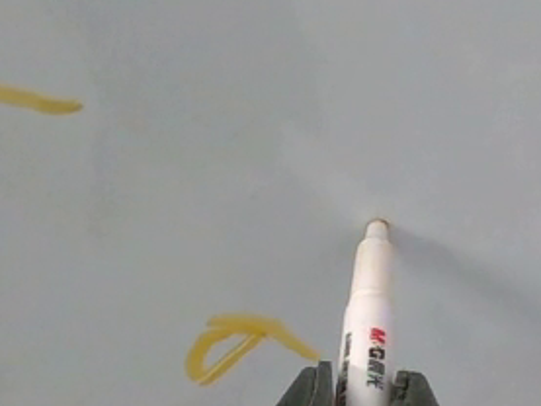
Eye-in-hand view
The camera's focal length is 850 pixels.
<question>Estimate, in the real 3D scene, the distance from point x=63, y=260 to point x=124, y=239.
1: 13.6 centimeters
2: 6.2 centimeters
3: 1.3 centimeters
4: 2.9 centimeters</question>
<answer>3: 1.3 centimeters</answer>
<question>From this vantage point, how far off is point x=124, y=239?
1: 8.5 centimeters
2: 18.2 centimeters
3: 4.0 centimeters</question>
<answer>2: 18.2 centimeters</answer>
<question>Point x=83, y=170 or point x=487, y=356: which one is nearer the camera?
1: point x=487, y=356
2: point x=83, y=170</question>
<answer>2: point x=83, y=170</answer>
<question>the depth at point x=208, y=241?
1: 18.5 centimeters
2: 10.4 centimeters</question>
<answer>1: 18.5 centimeters</answer>
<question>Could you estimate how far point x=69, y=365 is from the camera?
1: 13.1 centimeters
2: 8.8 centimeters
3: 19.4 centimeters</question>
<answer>3: 19.4 centimeters</answer>
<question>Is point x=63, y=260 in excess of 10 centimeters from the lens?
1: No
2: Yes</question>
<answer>2: Yes</answer>
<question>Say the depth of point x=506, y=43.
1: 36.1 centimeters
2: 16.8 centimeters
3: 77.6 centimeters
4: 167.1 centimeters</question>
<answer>2: 16.8 centimeters</answer>
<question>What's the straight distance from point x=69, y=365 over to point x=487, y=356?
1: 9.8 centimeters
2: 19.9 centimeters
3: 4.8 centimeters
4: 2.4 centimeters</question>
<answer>1: 9.8 centimeters</answer>
